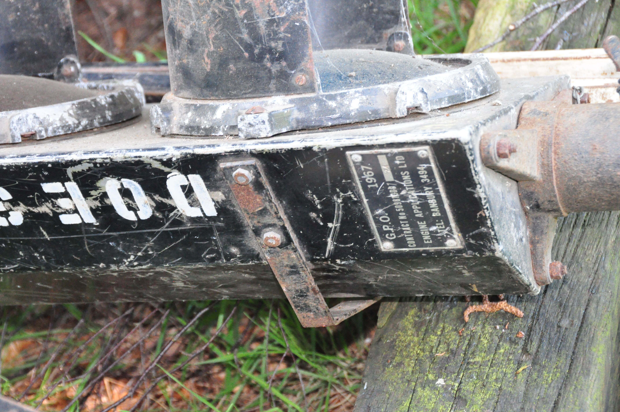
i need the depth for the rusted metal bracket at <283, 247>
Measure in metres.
~0.585 metres.

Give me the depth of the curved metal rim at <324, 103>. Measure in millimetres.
~571 millimetres.

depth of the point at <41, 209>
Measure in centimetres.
~60.0 centimetres.

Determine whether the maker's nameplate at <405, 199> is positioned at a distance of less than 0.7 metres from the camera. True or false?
True.

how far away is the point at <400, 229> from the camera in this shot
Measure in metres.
~0.556 metres.

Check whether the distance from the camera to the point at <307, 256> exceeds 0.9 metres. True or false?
False.

